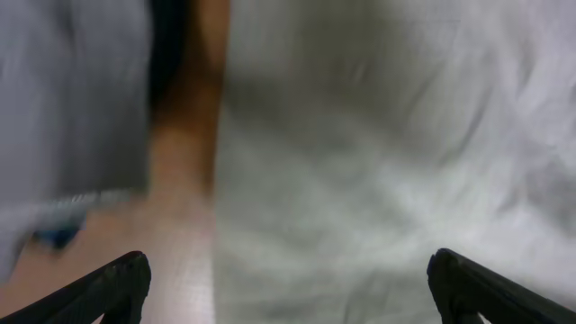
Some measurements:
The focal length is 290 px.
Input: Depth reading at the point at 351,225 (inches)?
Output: around 7.4 inches
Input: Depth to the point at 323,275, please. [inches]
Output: around 7.4 inches
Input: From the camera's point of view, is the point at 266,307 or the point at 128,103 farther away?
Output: the point at 266,307
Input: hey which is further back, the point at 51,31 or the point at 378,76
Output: the point at 378,76
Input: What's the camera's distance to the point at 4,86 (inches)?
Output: around 3.6 inches
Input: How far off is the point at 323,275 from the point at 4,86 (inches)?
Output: around 6.9 inches
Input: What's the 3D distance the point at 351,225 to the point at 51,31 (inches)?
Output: around 6.8 inches
